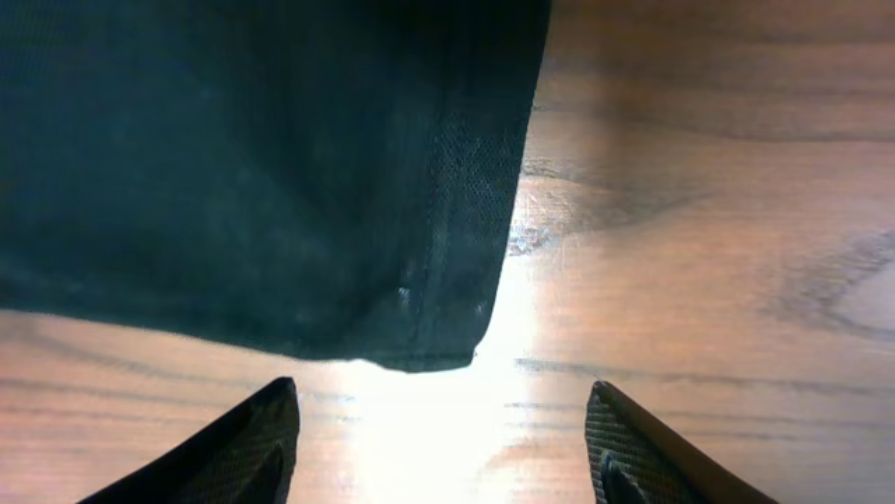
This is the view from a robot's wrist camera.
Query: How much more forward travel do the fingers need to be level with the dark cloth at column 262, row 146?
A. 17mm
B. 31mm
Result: B
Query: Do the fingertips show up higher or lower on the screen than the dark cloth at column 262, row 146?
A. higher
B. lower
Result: B
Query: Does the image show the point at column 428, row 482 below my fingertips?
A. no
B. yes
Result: B
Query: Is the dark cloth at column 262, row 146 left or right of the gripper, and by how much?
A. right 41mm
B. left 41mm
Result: B
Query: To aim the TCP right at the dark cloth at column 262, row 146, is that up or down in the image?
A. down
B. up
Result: B
